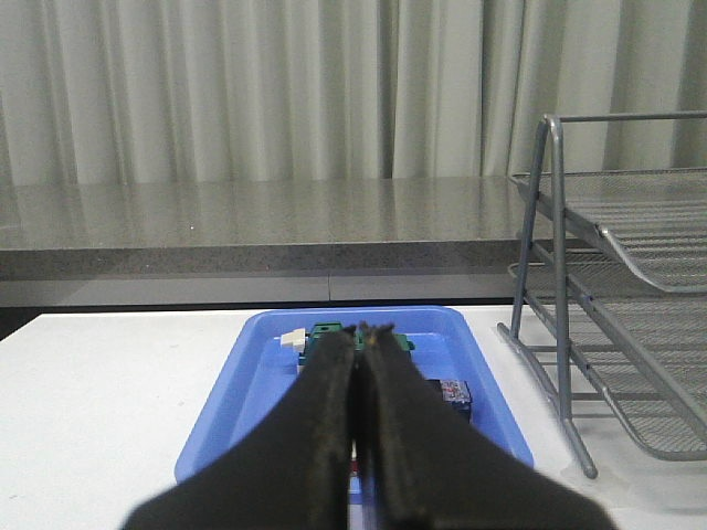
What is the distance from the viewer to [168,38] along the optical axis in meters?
1.28

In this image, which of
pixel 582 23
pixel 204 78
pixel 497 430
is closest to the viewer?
pixel 497 430

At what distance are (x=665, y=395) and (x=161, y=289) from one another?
661 millimetres

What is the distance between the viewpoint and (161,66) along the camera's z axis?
1322mm

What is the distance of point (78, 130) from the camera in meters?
1.29

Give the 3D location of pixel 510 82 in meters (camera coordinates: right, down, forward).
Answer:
(0.345, -0.349, 1.200)

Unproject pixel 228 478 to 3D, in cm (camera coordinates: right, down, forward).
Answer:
(-1.5, 2.8, 6.3)

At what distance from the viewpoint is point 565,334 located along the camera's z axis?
466 millimetres

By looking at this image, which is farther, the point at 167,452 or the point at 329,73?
the point at 329,73

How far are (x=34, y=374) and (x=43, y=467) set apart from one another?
7.45 inches

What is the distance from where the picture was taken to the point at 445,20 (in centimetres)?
116.3

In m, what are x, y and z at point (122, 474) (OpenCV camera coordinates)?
(-0.189, 0.190, 0.445)

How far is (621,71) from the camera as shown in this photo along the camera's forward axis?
1.21 meters

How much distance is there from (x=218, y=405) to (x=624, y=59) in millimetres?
1154

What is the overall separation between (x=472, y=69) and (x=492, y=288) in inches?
23.92

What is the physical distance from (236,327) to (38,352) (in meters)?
0.24

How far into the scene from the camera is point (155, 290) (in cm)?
79.4

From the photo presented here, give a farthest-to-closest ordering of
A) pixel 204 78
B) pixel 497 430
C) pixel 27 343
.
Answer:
1. pixel 204 78
2. pixel 27 343
3. pixel 497 430

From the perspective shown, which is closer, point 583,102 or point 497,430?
point 497,430

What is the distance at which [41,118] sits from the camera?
1.30 m

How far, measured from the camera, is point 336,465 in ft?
0.23

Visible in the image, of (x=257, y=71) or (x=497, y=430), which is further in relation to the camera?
(x=257, y=71)

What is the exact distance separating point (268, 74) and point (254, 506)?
4.153 ft
